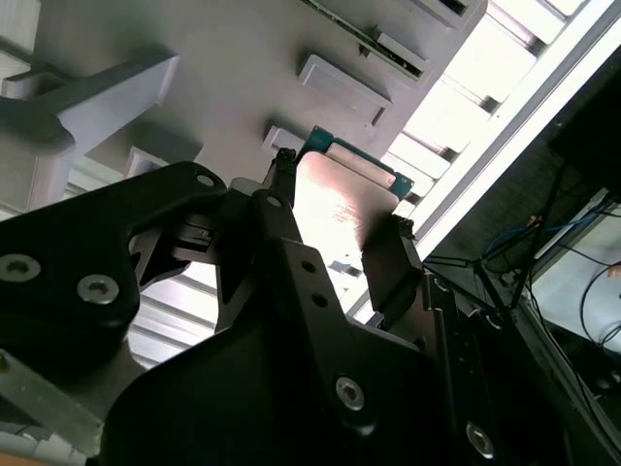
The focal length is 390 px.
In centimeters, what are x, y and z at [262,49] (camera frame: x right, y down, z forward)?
(-2.7, -10.6, 22.4)

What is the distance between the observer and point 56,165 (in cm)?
11.9

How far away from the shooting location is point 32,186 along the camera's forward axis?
0.390ft

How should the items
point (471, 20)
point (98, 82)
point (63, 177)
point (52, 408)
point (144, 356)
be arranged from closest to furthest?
point (52, 408) < point (63, 177) < point (98, 82) < point (471, 20) < point (144, 356)

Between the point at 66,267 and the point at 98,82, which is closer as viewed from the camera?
the point at 66,267

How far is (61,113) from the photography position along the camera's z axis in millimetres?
127

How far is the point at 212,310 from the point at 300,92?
209 mm

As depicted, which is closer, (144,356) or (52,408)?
(52,408)

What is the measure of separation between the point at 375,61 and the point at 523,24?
9.4cm

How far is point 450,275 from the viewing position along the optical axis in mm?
1279

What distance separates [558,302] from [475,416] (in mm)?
1476

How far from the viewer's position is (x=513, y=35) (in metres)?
0.225

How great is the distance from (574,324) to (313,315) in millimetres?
1617

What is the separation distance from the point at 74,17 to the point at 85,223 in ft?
0.679

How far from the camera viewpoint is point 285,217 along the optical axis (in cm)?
10.6

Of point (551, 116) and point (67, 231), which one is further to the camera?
point (551, 116)

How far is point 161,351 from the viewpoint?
0.379 m

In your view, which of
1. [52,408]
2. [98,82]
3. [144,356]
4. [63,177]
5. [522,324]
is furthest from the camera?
[522,324]

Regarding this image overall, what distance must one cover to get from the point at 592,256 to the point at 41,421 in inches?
56.92

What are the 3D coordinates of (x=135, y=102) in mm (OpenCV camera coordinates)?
(-89, -66, 197)

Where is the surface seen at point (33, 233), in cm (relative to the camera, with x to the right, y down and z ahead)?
(-4.9, 0.0, 6.8)

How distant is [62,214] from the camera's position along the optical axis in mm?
74

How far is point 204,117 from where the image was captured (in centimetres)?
24.6
